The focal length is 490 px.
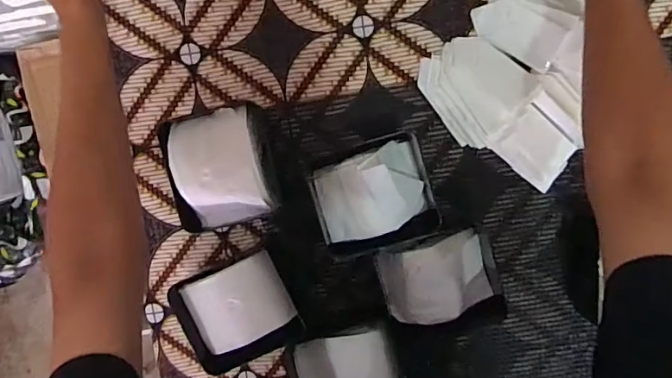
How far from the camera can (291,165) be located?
0.608 metres

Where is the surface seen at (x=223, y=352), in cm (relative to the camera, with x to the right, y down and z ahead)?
(-13.2, 19.2, 57.3)

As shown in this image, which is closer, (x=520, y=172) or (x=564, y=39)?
(x=564, y=39)

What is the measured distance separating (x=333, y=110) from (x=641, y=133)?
13.12 inches

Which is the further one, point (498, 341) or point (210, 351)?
point (498, 341)

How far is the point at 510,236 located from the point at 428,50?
25.1 centimetres

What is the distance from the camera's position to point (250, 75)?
60.0 cm

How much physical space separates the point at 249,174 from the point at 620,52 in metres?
0.363

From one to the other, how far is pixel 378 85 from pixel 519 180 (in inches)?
8.22

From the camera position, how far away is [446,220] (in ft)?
1.999

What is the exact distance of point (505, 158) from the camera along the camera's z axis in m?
0.596

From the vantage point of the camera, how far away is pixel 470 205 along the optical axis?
609mm

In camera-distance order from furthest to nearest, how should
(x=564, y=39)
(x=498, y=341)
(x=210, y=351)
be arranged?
(x=498, y=341) > (x=210, y=351) > (x=564, y=39)

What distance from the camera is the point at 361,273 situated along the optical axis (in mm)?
596

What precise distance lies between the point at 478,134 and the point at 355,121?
149 mm

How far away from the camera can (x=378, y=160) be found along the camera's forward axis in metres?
0.538

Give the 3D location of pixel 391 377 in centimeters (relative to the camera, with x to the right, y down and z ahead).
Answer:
(6.5, 22.0, 56.8)

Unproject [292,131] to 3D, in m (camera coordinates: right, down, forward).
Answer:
(-0.054, -0.071, 0.605)

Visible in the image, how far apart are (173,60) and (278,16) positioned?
0.141 m

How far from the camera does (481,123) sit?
0.561 meters

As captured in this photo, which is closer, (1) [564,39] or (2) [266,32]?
(1) [564,39]

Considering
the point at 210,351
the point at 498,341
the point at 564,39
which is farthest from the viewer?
the point at 498,341

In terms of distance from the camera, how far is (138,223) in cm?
43.0
